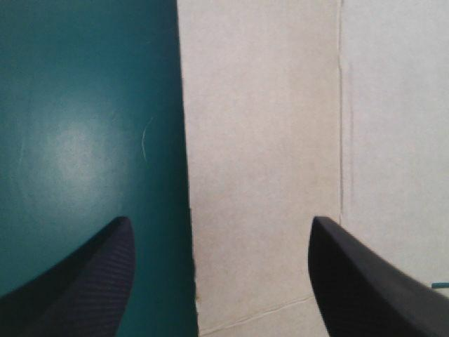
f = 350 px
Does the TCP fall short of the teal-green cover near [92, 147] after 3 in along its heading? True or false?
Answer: True.
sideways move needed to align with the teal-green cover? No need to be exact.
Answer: Left 3 in.
